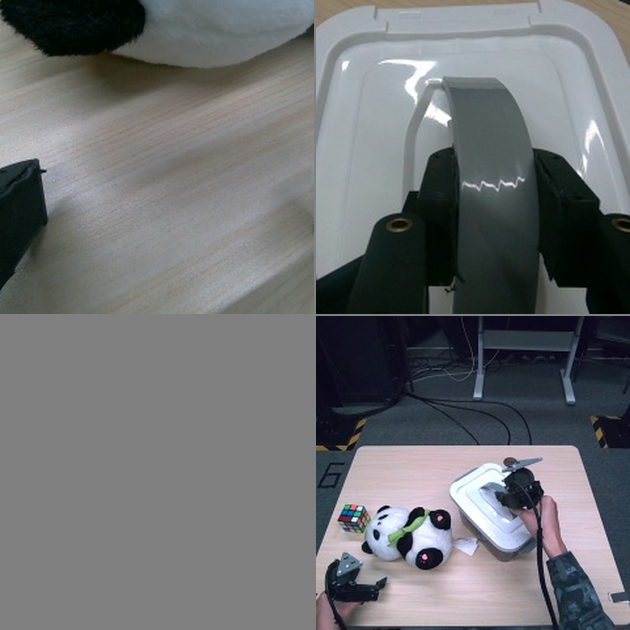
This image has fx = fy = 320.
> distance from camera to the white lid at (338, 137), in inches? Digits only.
6.0
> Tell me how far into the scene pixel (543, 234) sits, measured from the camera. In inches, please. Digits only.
3.3
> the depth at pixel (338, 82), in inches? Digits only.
6.5
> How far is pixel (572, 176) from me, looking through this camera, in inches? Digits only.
3.3
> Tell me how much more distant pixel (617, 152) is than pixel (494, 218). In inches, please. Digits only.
2.4
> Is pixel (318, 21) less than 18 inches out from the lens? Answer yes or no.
Yes.
